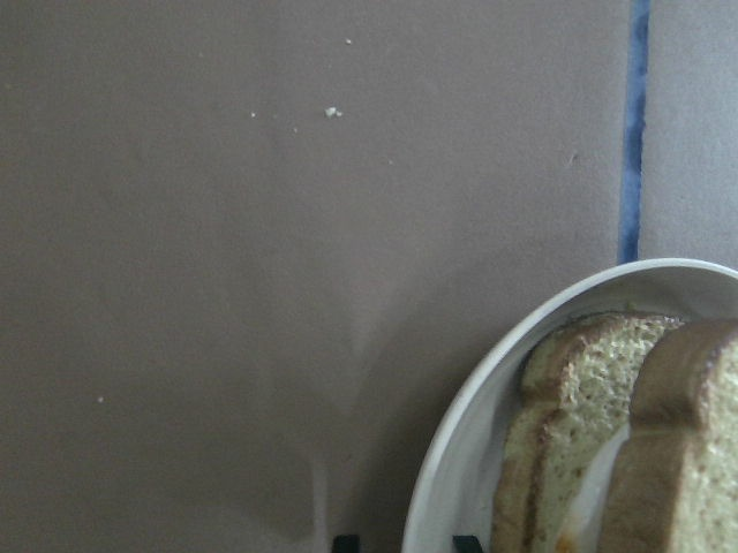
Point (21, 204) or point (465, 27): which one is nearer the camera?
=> point (21, 204)
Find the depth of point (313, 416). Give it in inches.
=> 6.7 inches
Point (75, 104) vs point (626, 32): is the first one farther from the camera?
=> no
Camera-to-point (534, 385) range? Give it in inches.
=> 6.9 inches
